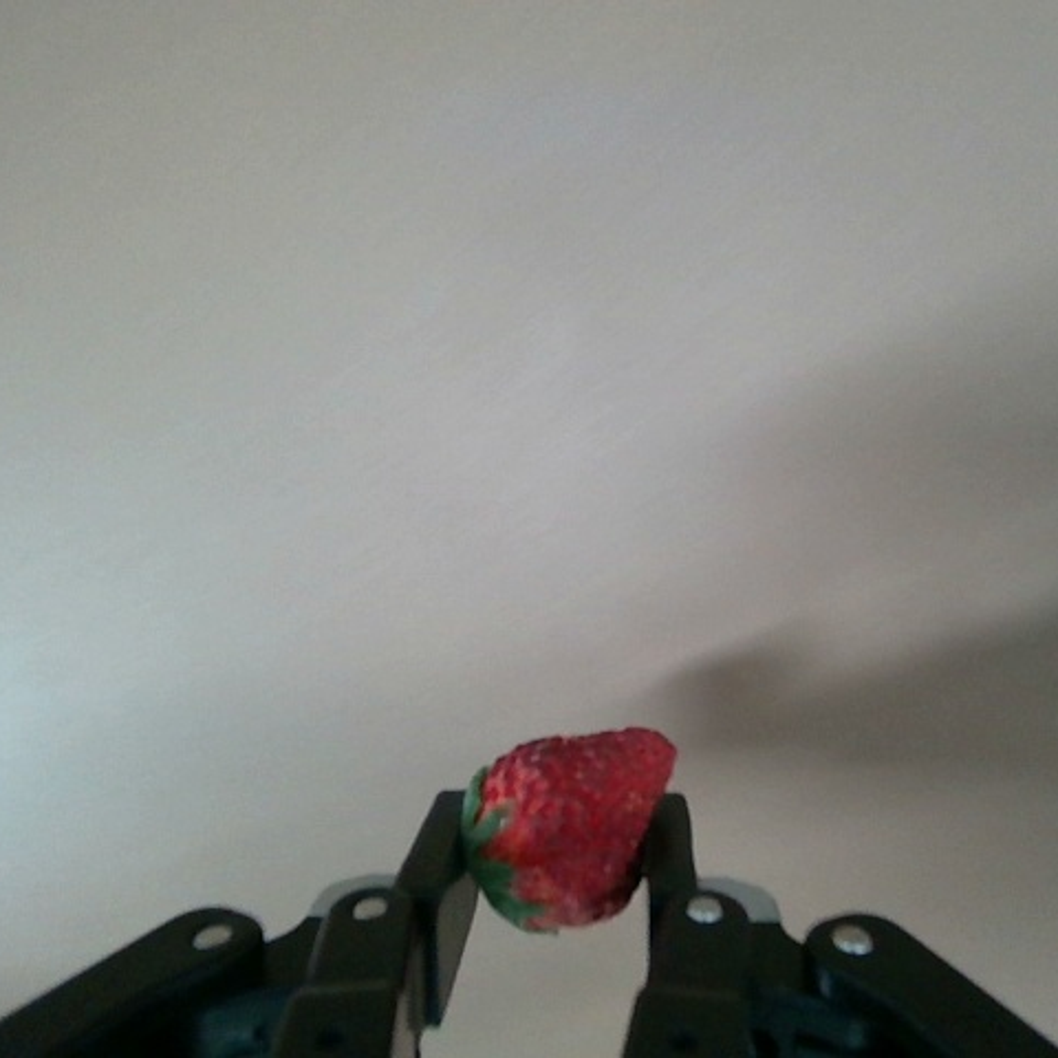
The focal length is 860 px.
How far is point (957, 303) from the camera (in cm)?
18.4
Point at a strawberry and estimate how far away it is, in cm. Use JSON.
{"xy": [558, 814], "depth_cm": 13.6}
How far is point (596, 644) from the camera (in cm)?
22.2
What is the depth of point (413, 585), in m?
0.23
